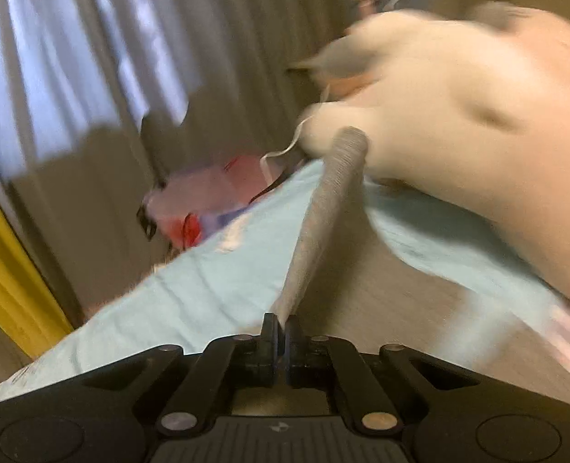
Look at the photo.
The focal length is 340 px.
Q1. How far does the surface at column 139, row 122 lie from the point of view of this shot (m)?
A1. It's roughly 0.919 m from the lens.

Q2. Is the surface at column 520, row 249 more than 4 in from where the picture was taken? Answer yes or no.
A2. Yes

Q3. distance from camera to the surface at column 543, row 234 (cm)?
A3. About 20.2 cm from the camera.

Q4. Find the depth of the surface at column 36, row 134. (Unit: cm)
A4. The camera is 73.5 cm from the surface at column 36, row 134.

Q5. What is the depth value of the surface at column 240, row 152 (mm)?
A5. Maybe 1120 mm.

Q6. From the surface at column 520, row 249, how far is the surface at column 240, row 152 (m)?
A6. About 0.991 m, straight-line.

